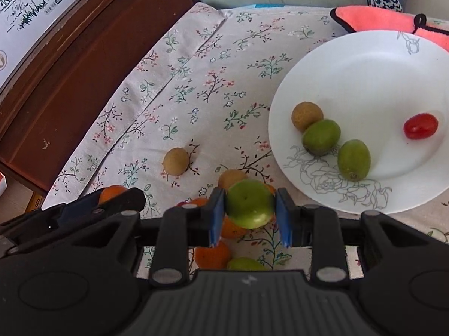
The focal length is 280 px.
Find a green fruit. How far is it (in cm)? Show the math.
Position in the image: (353, 154)
Endpoints: (354, 139), (354, 181)
Size in pixels = 181 − 139 = 42 px
Actual size ≈ 3.2 cm
Depth = focal length × actual size ÷ size in pixels = 280 × 3.2 ÷ 42 = 21.3 cm
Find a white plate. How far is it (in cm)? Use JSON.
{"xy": [369, 80], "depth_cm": 26.1}
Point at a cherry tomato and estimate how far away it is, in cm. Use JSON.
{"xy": [421, 126], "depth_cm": 19.4}
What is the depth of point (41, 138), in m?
0.320
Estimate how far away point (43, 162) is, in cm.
32.7
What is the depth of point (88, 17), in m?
0.326
